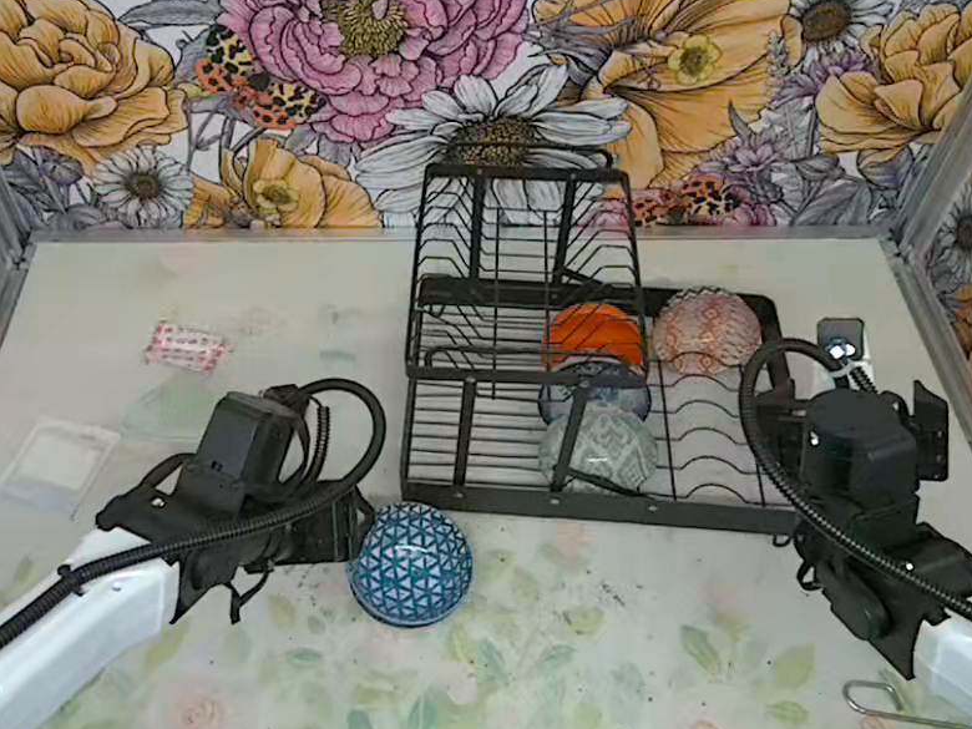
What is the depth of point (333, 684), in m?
0.87
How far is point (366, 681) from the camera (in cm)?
87.2
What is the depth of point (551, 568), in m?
0.95
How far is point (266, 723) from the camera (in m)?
0.85
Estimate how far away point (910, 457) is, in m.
0.61
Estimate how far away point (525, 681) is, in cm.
87.2
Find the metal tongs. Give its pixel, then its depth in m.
(848, 686), 0.868 m
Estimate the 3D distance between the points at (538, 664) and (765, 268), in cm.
61.4
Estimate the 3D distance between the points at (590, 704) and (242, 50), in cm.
77.5
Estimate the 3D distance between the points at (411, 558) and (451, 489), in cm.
7.7
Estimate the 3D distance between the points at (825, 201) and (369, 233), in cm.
60.6
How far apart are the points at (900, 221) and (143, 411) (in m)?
1.00
